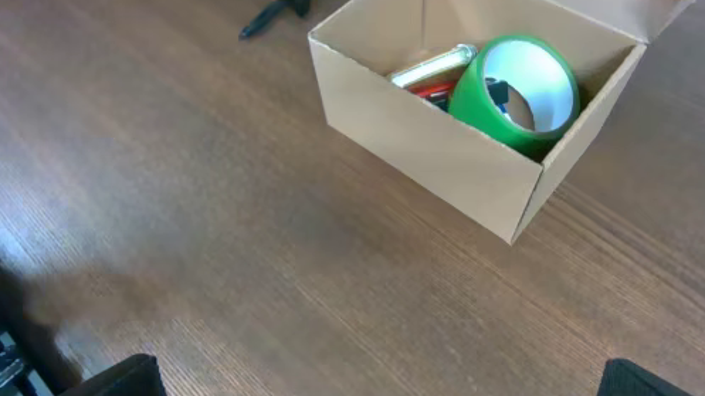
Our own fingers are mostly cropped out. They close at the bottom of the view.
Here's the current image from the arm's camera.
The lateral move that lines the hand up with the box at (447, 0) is 5.4 cm to the right.
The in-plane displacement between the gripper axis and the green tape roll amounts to 10.8 cm to the right and 2.7 cm up.
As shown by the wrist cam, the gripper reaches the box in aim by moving up.
